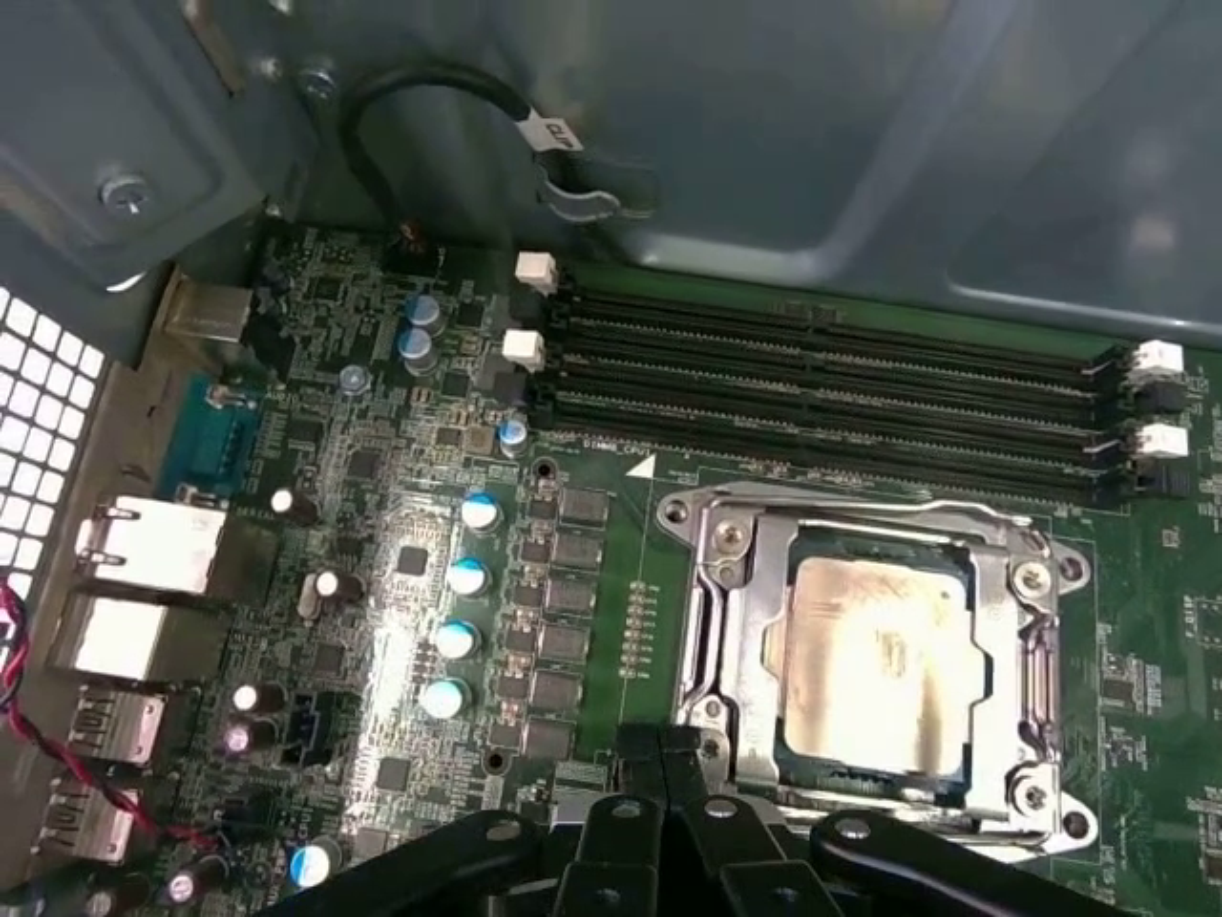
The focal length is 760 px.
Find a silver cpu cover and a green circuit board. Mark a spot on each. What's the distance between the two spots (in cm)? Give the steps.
Silver cpu cover: pixel (871, 640), depth ≈ 16.5 cm
Green circuit board: pixel (392, 457), depth ≈ 18.0 cm
Gap across the image ≈ 11.6 cm
Depth gap = 18.0 − 16.5 = 1.5 cm
Straight-line distance = √(gap across the image² + depth gap²) = √(11.6² + 1.5²) = 11.7 cm
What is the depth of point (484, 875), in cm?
10.0
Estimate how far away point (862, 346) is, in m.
0.188
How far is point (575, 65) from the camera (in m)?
0.140
